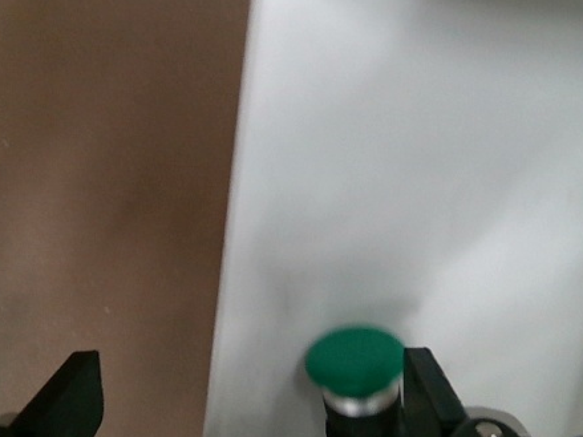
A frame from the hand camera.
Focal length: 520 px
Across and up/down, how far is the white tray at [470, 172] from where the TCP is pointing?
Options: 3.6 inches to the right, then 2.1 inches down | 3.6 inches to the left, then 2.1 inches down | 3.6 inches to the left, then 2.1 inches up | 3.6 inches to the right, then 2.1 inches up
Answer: 3.6 inches to the right, then 2.1 inches up
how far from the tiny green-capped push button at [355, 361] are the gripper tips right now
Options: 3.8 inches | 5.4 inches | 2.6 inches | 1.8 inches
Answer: 2.6 inches
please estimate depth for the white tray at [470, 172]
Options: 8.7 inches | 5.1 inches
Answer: 8.7 inches
